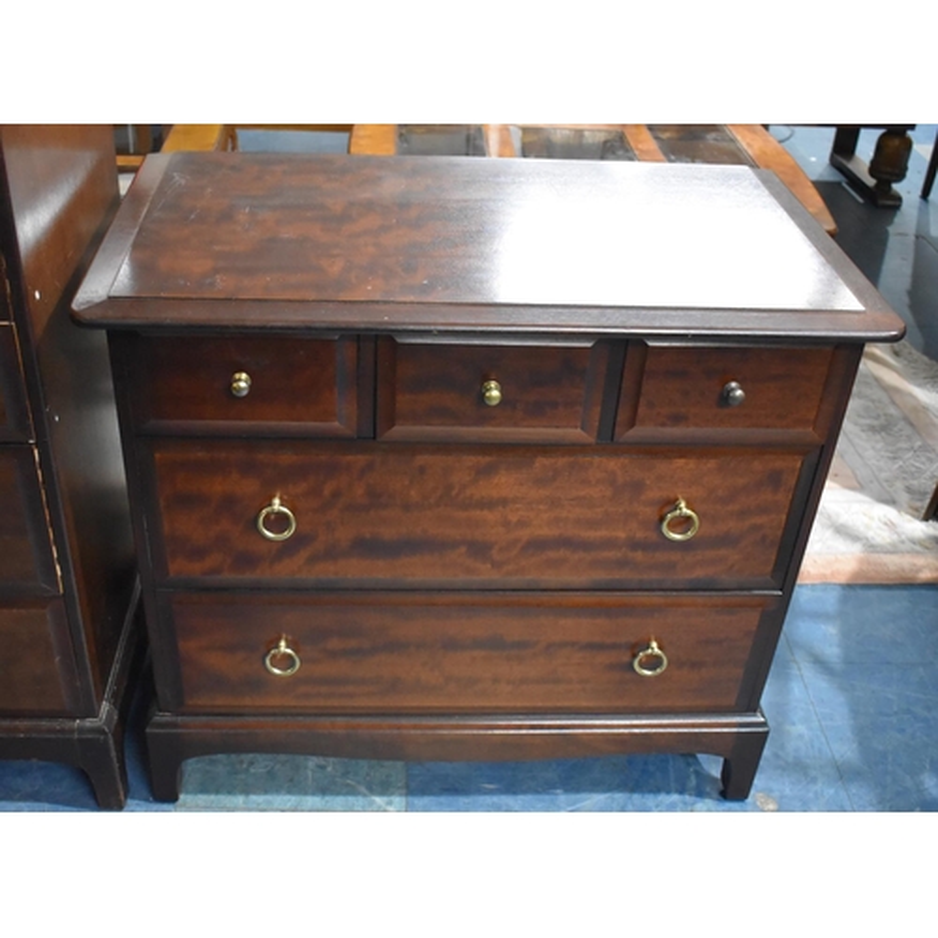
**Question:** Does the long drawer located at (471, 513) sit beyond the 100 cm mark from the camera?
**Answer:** Yes.

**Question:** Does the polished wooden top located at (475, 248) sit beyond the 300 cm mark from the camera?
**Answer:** No.

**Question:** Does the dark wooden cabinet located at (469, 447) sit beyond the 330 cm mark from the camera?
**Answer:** No.

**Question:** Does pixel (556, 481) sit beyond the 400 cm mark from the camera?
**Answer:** No.

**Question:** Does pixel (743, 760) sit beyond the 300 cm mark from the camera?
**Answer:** No.

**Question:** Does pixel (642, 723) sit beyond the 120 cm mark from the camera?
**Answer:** Yes.

